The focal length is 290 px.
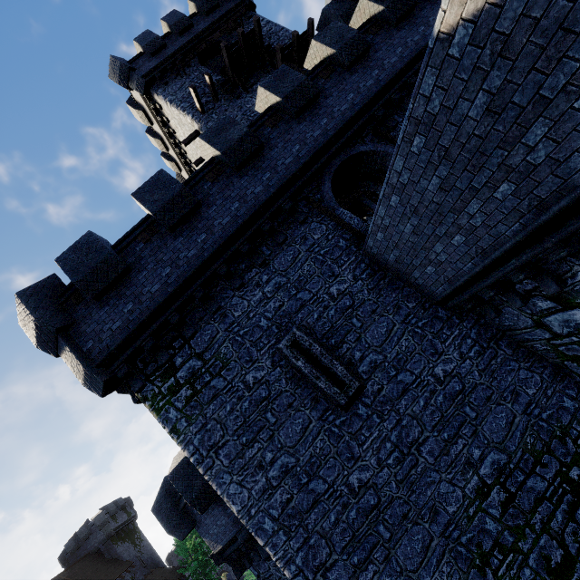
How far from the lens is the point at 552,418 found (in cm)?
714

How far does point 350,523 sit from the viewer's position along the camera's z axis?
6.80 metres

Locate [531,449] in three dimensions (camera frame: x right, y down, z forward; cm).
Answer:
(581, 382, 697)

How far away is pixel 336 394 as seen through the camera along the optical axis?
7.53 metres

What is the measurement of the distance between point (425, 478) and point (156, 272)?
9139 millimetres

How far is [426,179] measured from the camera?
5199mm

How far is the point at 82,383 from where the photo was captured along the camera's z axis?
328 inches

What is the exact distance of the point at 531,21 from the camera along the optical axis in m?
2.86

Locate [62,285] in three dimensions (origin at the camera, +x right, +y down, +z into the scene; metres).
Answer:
(-7.31, -0.13, 9.30)

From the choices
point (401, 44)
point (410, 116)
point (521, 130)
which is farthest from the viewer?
point (401, 44)

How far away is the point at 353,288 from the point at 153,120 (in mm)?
22029

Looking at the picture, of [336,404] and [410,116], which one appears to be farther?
[336,404]

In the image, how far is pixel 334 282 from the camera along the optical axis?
28.9 feet

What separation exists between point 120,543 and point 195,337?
53.7 metres

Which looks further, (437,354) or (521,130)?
(437,354)

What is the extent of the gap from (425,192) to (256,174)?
239 inches

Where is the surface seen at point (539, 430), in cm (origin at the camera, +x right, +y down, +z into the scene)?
(610, 342, 709)

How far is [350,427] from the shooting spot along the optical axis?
746cm

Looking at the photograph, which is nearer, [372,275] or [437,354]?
[437,354]

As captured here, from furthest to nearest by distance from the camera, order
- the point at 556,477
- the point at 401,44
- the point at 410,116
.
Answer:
the point at 401,44 > the point at 556,477 > the point at 410,116

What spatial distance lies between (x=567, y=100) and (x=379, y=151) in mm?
7662

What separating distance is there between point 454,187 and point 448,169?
0.35 meters

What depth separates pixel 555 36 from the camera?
9.28 feet
